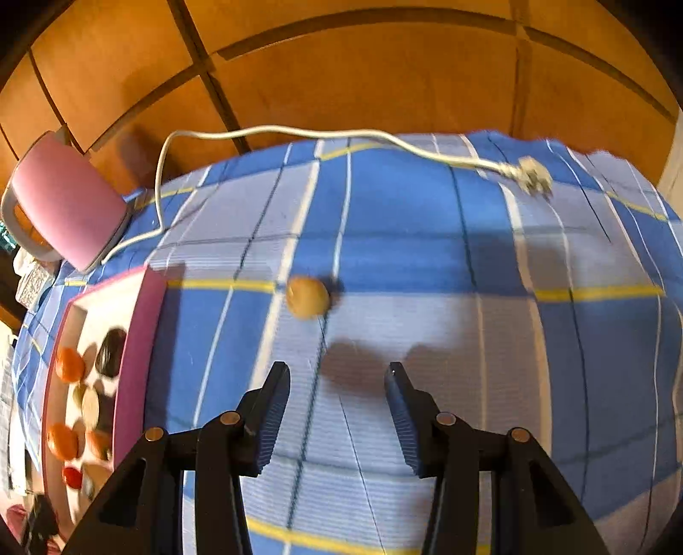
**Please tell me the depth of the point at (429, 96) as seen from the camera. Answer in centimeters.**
22.9 cm or so.

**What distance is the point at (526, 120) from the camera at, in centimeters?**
The point at (526, 120) sits about 21.0 cm away.

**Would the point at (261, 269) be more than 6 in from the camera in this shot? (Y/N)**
Y

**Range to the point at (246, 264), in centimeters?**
Somewhere near 20.0 cm.

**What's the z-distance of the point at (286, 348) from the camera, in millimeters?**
About 157 mm from the camera.

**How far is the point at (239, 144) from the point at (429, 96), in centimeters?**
roughly 27.2 cm

